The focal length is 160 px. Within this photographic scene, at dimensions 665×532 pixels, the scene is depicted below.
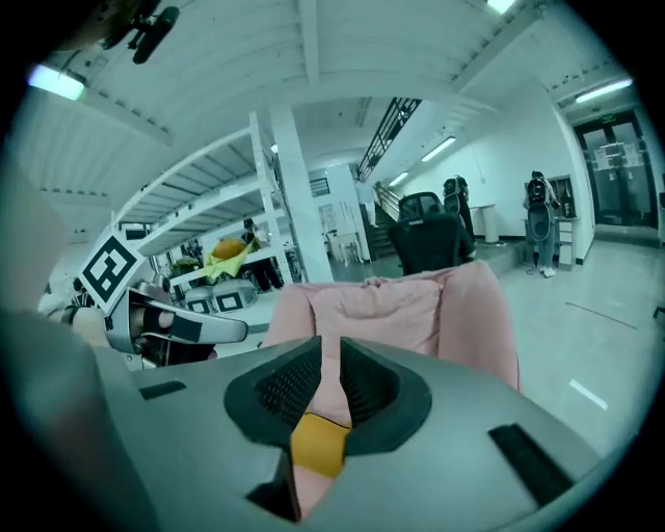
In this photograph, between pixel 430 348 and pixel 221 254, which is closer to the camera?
pixel 430 348

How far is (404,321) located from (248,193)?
3.259ft

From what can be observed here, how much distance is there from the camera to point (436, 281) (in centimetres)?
35.8

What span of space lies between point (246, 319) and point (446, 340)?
3.890 ft

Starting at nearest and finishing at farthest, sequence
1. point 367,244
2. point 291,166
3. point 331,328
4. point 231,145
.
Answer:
point 331,328 < point 231,145 < point 291,166 < point 367,244

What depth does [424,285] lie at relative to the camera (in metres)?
0.362

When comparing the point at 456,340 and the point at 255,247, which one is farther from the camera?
the point at 255,247

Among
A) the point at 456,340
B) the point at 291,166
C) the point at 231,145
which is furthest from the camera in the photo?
the point at 291,166

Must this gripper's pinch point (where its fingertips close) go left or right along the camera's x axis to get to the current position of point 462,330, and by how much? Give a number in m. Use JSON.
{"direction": "right", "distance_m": 0.308}

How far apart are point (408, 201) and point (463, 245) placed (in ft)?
1.687

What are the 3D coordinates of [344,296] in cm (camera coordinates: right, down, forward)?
(2.7, 9.7, 43.9)

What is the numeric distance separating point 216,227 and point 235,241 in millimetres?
704

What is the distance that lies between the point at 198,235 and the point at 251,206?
797 millimetres

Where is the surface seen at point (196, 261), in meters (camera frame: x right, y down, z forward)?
(-1.368, -0.014, 1.255)

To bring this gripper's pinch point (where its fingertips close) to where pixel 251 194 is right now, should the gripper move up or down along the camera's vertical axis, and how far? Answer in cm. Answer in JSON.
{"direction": "up", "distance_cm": 47.1}

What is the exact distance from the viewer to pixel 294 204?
1236 mm

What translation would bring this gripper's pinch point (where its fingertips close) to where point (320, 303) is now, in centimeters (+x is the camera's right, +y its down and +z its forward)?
(-3.6, 7.1, 35.2)

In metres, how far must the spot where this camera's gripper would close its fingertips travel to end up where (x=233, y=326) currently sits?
0.108

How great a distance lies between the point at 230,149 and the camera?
2.733 ft

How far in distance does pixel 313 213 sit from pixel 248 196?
1.770 feet

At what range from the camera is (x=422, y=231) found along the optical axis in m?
0.975

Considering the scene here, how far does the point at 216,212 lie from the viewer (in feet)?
3.007

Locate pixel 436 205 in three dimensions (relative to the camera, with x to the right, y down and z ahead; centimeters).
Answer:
(69.9, -39.5, 92.6)

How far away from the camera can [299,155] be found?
1.172 metres

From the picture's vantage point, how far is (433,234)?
3.073 feet

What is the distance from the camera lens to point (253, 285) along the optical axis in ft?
4.278
